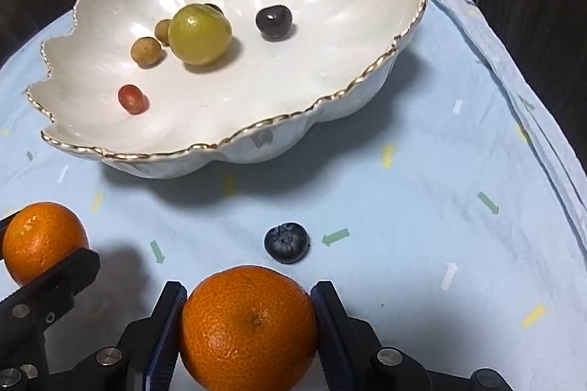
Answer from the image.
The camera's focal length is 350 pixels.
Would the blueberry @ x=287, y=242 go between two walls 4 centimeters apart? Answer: yes
